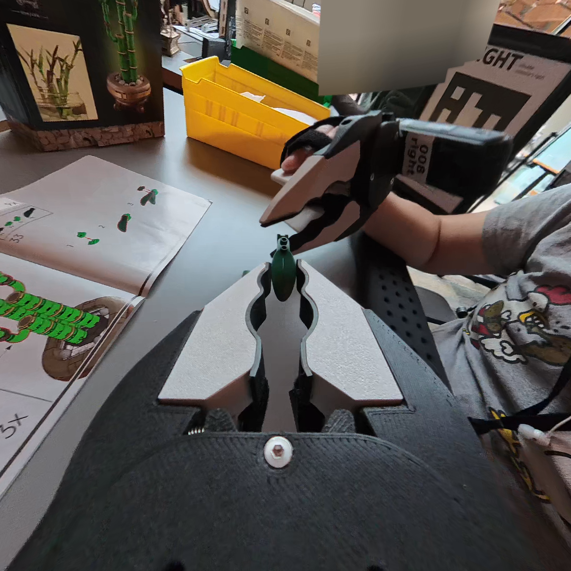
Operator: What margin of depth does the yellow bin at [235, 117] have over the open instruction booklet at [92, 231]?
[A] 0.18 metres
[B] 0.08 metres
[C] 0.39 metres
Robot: [A] 0.18 metres
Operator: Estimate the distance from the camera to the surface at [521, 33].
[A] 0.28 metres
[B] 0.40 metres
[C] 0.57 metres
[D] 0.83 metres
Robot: [B] 0.40 metres
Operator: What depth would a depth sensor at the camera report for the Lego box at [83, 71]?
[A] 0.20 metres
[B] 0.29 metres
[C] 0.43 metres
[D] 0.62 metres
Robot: [B] 0.29 metres
